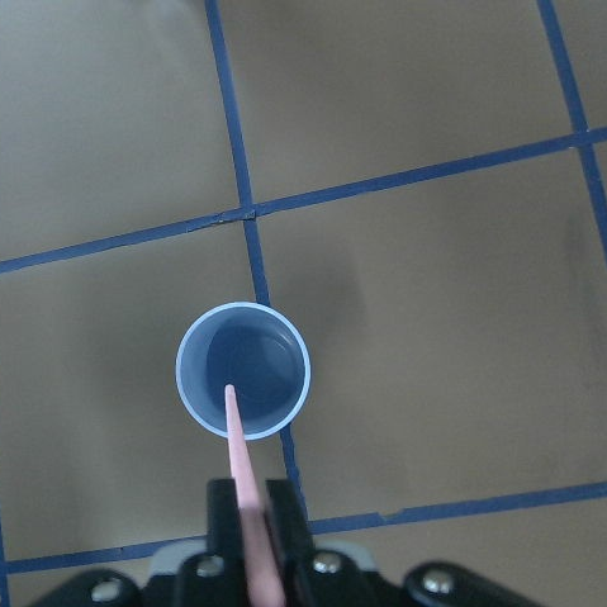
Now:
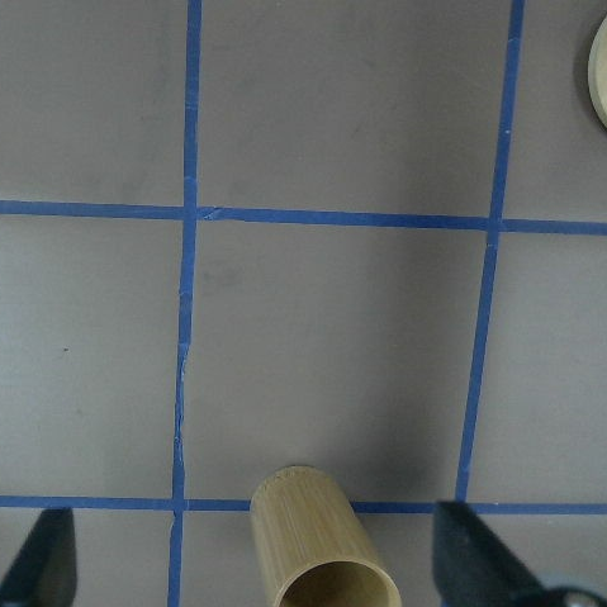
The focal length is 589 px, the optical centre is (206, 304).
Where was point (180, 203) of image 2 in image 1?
out of view
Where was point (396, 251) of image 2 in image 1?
out of view
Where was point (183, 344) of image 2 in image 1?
out of view
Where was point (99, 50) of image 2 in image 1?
[523, 328]
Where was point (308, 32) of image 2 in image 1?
out of view
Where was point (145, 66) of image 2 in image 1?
[577, 333]
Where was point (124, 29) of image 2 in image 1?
[545, 302]
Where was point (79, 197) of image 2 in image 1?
[536, 484]
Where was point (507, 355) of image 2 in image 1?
out of view
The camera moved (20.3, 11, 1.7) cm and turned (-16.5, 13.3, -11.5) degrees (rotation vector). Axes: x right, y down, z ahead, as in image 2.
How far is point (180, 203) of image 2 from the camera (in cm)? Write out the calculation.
Same point in image 1: out of view, so can't triangulate
Estimated depth ≈ 44.5 cm
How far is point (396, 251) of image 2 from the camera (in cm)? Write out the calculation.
Same point in image 1: out of view, so can't triangulate
Estimated depth ≈ 45.7 cm
